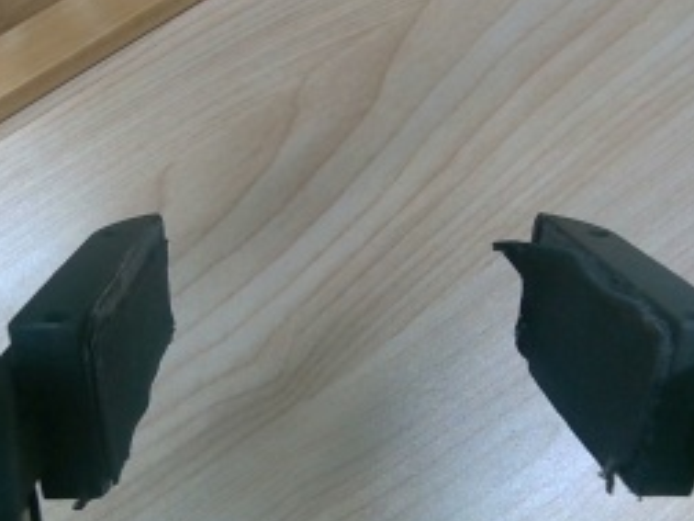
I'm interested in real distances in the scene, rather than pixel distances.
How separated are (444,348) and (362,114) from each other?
80 millimetres

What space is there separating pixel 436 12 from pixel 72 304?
175mm

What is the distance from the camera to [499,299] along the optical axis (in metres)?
0.183

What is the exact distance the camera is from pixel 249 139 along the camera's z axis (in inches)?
7.58

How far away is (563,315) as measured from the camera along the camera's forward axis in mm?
99

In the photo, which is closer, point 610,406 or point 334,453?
point 610,406

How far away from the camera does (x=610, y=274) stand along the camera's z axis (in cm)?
9.0

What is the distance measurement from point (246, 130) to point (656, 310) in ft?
0.470

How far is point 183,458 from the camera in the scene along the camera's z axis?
0.540 ft

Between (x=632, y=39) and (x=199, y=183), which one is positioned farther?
(x=632, y=39)

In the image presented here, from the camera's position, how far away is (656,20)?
0.702 ft

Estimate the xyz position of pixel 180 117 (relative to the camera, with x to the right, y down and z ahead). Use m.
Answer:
(-0.055, -0.047, 0.193)

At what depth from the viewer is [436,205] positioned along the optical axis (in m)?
0.190

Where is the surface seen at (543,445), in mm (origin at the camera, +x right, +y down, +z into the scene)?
(56, 52, 172)

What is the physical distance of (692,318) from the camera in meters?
0.077

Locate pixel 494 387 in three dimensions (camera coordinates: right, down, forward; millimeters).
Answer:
(42, 37, 176)

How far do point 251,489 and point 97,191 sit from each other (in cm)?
10.2

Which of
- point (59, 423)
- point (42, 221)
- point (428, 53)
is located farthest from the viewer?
point (428, 53)

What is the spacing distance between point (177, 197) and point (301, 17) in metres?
0.076

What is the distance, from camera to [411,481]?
0.167 m

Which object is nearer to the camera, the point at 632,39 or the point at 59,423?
the point at 59,423

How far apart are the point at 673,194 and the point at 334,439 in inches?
5.18

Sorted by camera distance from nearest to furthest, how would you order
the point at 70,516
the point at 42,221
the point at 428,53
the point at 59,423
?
1. the point at 59,423
2. the point at 70,516
3. the point at 42,221
4. the point at 428,53
